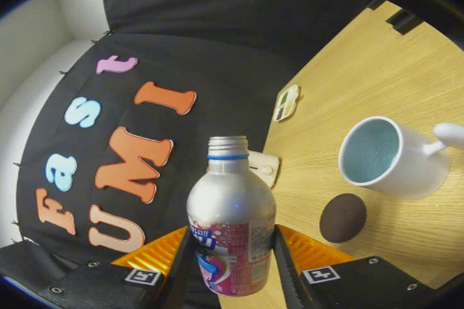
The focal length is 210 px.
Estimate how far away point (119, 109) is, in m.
0.787
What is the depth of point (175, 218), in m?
0.760
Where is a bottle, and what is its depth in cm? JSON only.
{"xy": [231, 201], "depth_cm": 11.5}
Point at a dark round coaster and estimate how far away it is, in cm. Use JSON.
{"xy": [344, 226], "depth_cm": 20.3}
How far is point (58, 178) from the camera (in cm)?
73.9
